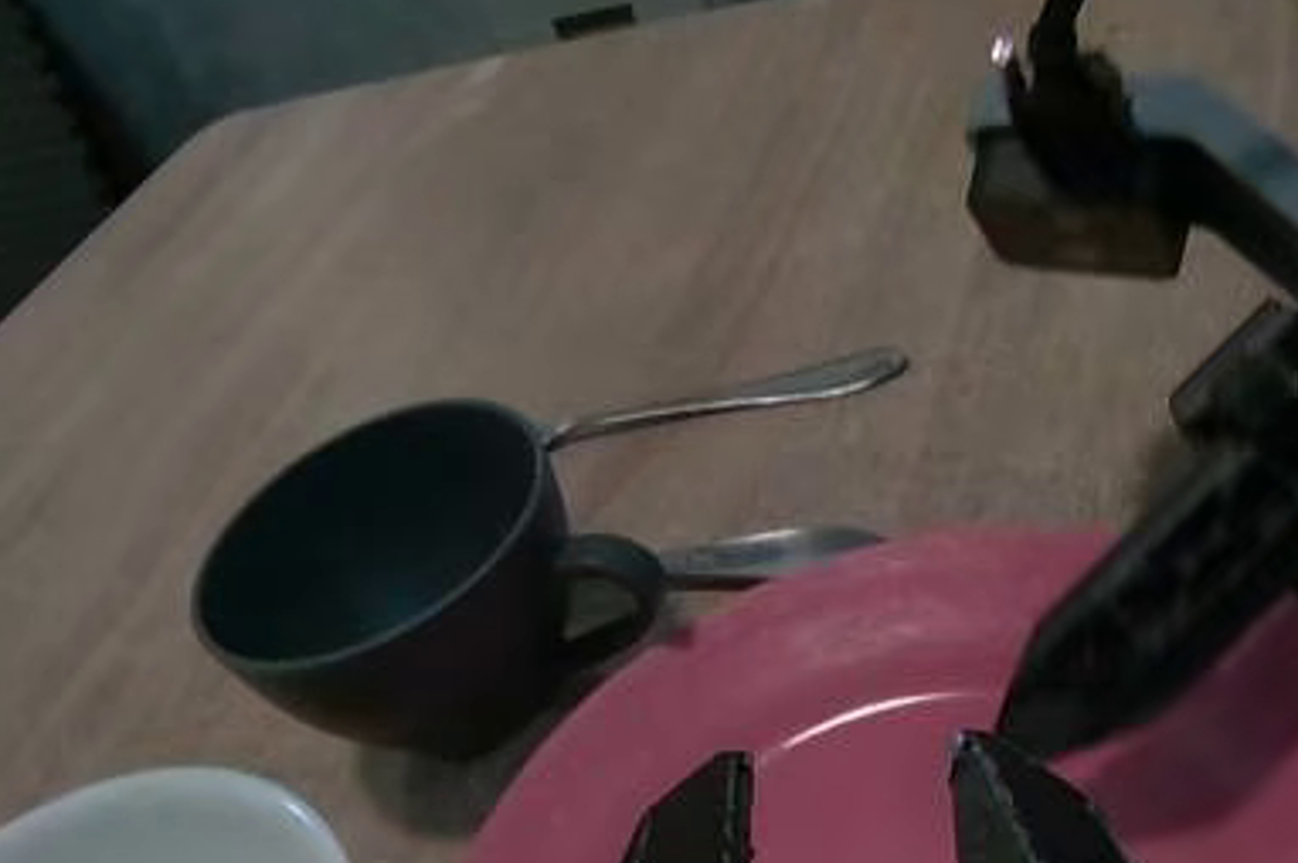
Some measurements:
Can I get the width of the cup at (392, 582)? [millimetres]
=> 87
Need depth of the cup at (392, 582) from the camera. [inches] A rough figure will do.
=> 16
